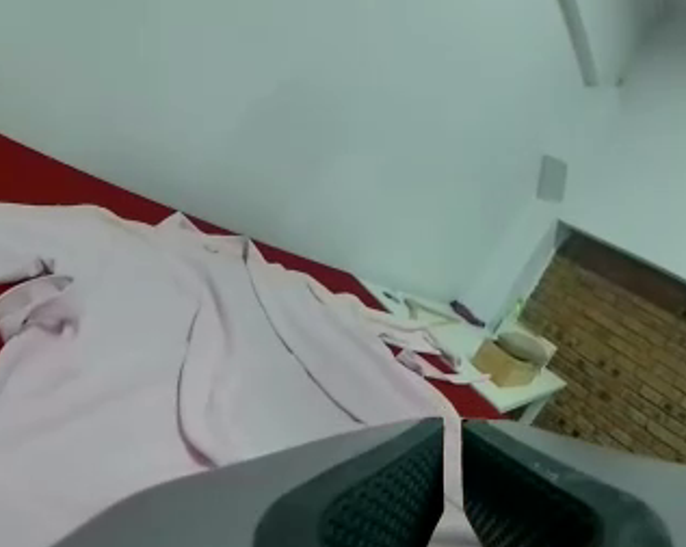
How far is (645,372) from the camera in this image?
0.99 m

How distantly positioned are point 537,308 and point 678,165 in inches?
39.32

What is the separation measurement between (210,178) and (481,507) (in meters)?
0.79

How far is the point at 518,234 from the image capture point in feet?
4.64

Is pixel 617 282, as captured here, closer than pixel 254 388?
No

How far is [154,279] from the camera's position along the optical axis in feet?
1.44

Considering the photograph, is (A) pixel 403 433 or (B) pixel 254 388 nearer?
(A) pixel 403 433

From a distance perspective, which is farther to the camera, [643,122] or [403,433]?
[643,122]

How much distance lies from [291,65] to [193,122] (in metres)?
0.24

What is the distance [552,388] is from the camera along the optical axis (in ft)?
3.12

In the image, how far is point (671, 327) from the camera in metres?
0.94

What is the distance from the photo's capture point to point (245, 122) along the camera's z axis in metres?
0.72

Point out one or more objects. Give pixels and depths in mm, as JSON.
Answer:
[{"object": "thin slit", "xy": [449, 526], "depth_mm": 270}]

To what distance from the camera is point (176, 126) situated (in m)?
0.66

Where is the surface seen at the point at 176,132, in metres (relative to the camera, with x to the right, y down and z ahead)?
(-0.357, -0.280, 0.662)

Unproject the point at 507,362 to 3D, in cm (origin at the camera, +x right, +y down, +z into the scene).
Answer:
(39.5, 22.9, 72.7)

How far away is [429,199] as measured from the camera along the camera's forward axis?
108.7 centimetres

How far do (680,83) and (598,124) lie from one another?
569 mm
